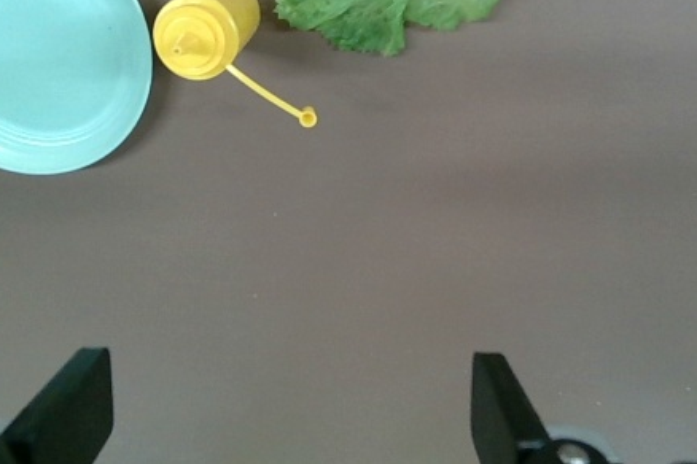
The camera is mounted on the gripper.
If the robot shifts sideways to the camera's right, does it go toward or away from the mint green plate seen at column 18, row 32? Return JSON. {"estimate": "away from"}
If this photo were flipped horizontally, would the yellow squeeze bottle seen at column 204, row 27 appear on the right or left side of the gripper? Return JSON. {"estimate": "right"}
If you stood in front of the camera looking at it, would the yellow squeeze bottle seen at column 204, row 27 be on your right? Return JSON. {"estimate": "yes"}
